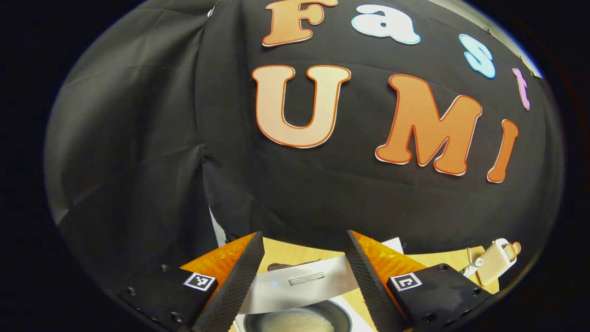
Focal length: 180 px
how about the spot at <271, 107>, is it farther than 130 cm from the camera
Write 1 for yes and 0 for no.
0
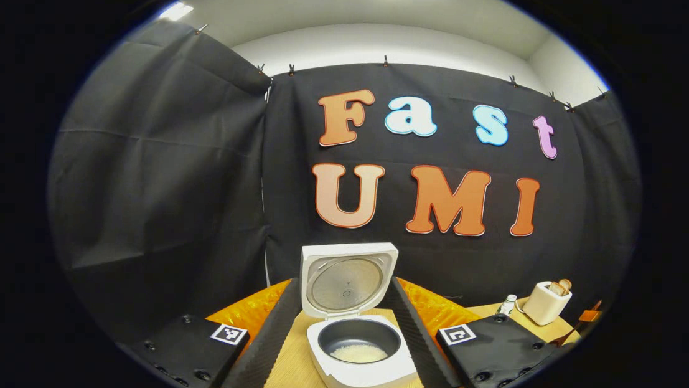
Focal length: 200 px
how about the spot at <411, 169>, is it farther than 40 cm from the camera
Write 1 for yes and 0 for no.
1
